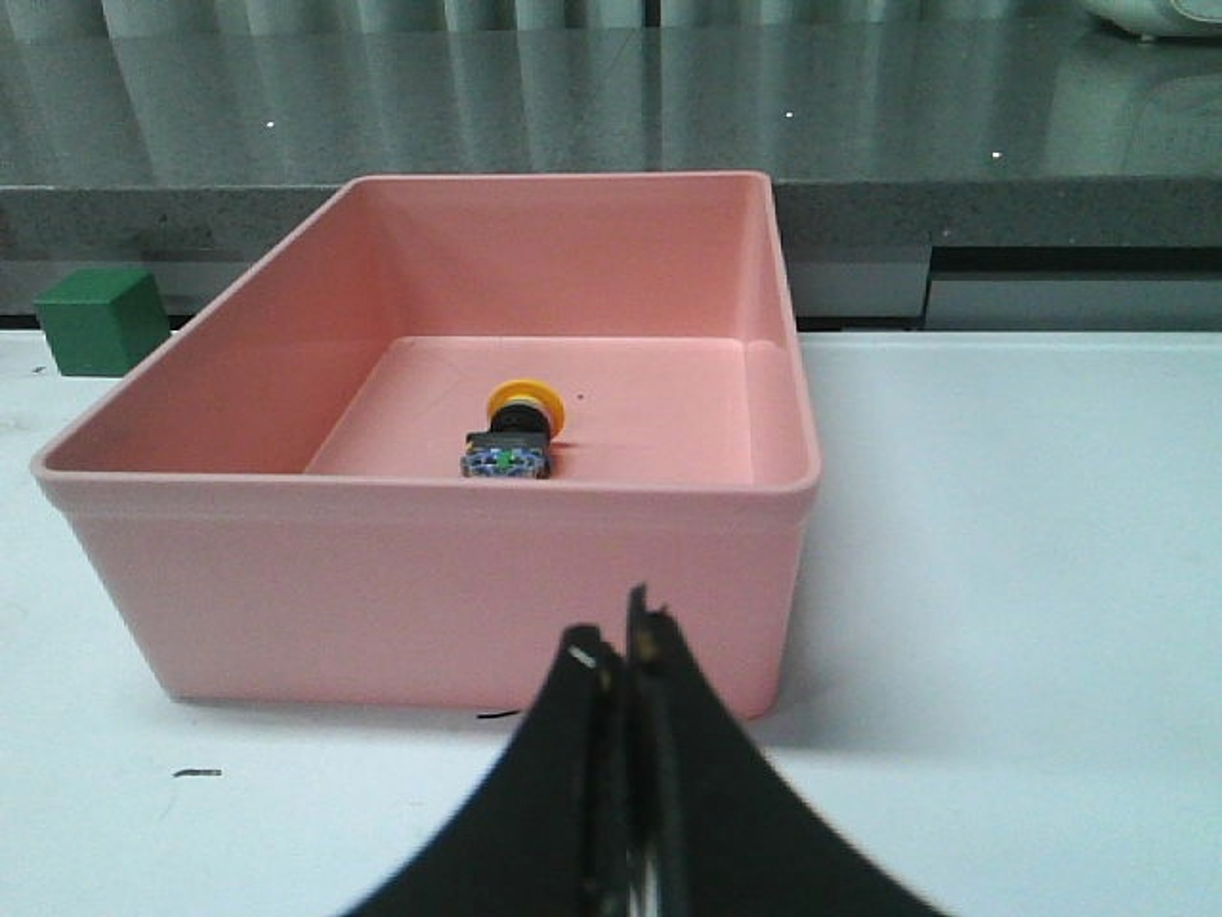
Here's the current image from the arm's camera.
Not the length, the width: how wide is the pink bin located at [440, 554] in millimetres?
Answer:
Maybe 243 millimeters.
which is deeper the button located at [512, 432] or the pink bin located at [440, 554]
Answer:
The button is farther.
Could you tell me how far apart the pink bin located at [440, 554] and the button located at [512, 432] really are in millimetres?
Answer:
Around 147 millimeters, point to point.
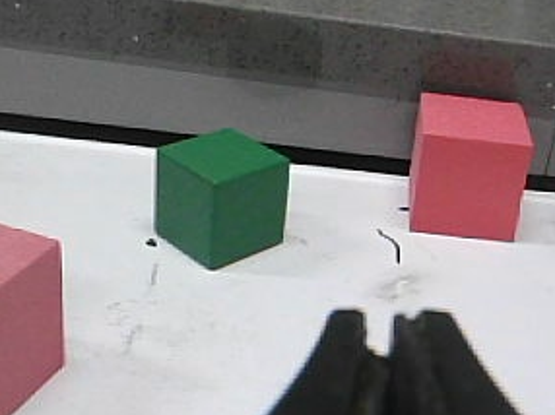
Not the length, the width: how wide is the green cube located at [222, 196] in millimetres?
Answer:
Maybe 65 millimeters.
